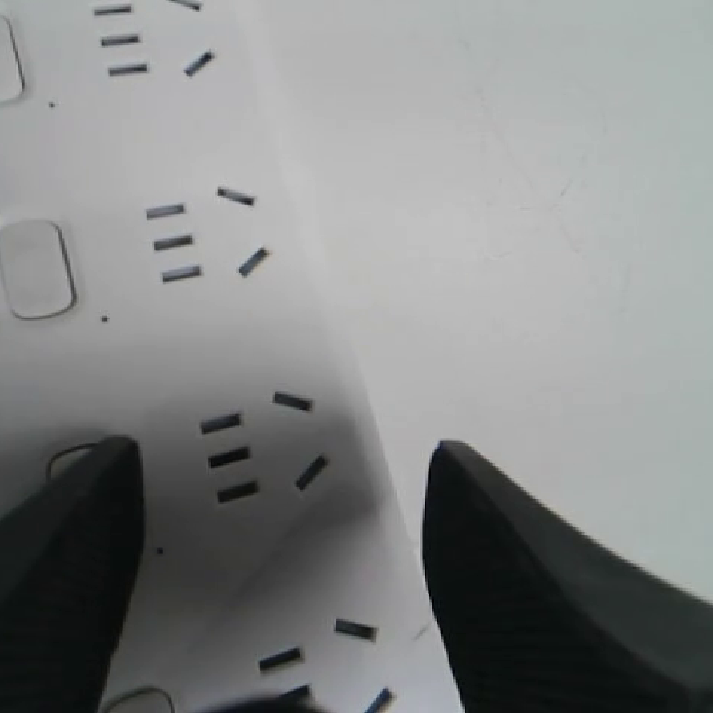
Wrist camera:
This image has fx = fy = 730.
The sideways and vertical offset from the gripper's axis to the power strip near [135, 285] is 2.6 cm to the left and 3.4 cm up.
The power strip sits 13.3 cm from the camera.
